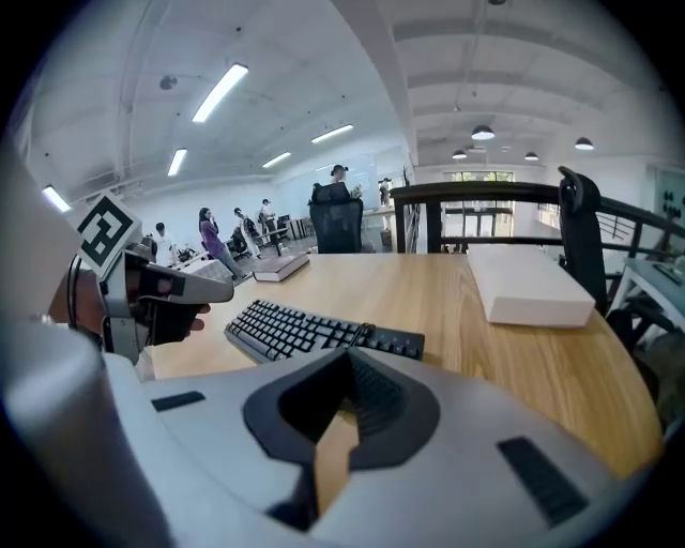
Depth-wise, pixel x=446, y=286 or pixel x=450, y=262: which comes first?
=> pixel x=446, y=286
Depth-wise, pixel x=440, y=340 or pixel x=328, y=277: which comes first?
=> pixel x=440, y=340
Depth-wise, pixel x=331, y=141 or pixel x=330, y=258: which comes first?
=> pixel x=330, y=258
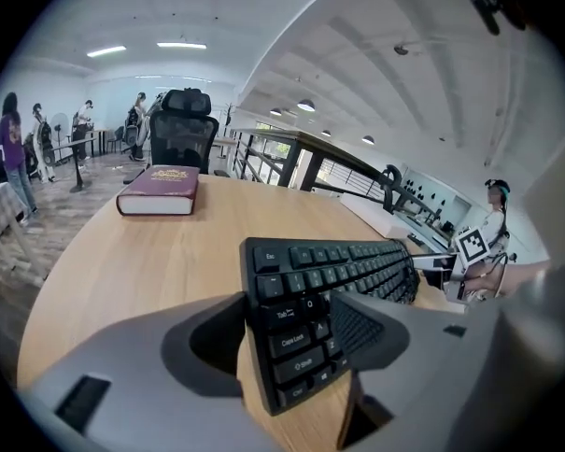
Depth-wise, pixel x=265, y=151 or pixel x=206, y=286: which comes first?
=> pixel x=206, y=286
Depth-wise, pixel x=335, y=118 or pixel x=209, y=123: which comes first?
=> pixel x=209, y=123
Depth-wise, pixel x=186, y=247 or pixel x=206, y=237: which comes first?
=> pixel x=186, y=247
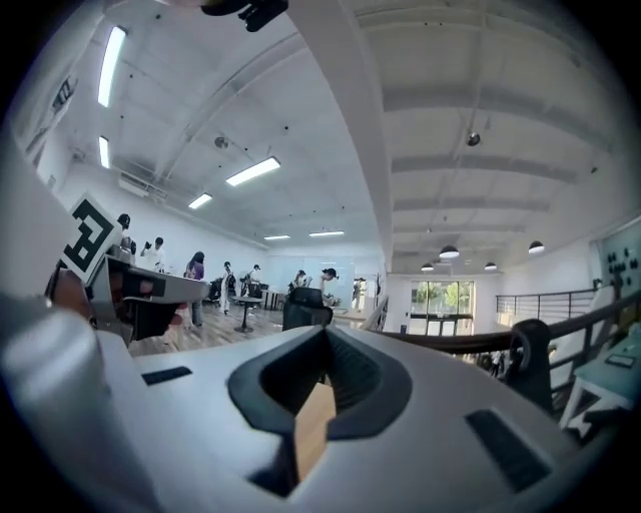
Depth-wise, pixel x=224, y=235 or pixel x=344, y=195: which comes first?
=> pixel x=344, y=195
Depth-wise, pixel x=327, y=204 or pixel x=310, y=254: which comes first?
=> pixel x=327, y=204
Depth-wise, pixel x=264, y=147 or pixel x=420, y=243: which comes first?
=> pixel x=264, y=147
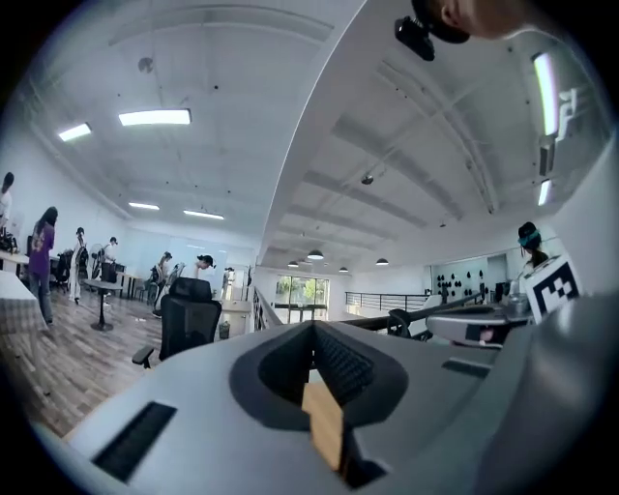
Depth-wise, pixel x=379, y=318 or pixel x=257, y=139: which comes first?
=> pixel x=379, y=318
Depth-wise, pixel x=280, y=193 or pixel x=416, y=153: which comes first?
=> pixel x=280, y=193
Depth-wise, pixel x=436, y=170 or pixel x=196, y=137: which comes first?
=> pixel x=196, y=137
